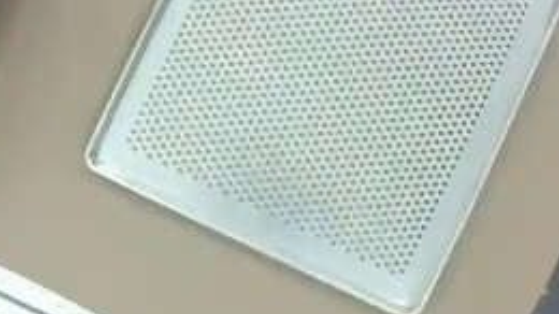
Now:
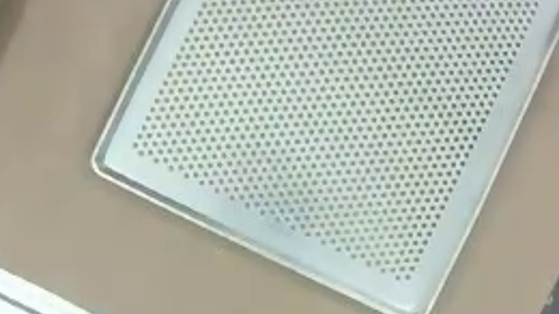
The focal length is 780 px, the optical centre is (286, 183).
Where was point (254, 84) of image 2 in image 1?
[248, 79]
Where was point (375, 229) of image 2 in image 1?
[369, 223]
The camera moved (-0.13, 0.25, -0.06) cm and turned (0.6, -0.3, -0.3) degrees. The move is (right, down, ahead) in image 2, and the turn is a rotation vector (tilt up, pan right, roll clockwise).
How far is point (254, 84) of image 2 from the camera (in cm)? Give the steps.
Same point in image 1: (248, 79)
Lens distortion: small
Corrected for the turn = (248, 79) rotated by (-0.6, 0.3, 0.3) degrees = (253, 87)
Shift in y = 87 − 84 = 3 px, too small to triangulate
Estimated depth ≈ 63.5 cm
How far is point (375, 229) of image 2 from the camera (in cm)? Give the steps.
Same point in image 1: (369, 223)
Lens distortion: small
Corrected for the turn = (369, 223) rotated by (-0.6, 0.3, 0.3) degrees = (373, 232)
Shift in y = 232 − 229 = 3 px, too small to triangulate
Estimated depth ≈ 64.2 cm
